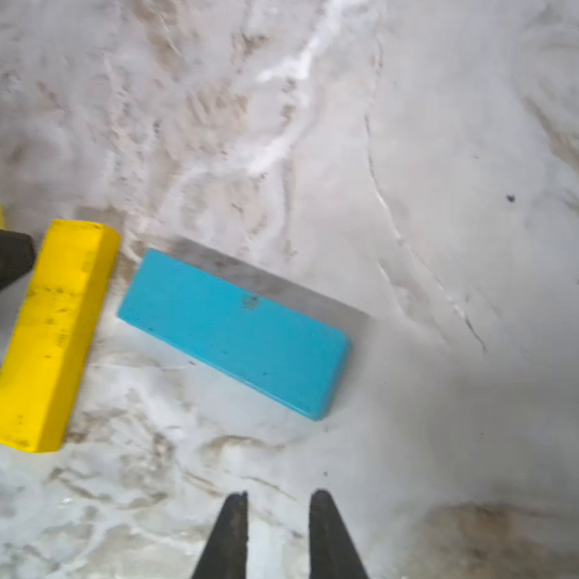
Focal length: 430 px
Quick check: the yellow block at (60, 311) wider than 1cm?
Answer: yes
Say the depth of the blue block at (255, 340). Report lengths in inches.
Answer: 6.0in
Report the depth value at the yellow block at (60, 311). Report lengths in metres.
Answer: 0.178m
